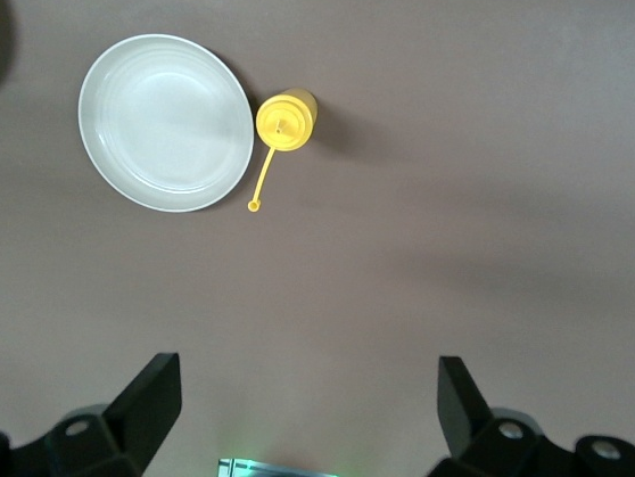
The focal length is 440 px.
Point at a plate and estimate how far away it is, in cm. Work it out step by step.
Pixel: (165, 121)
Edges: (166, 35), (166, 211)
Span in the image = 211 - 35 = 176 px
Physical span: about 19.6 cm
Depth = focal length * physical span / span in the image = 440 * 19.6 / 176 = 49.0 cm
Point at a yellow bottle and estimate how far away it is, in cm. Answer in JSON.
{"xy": [287, 115], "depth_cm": 35.8}
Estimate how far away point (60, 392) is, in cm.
63.6
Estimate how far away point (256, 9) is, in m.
0.474
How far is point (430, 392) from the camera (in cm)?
61.6
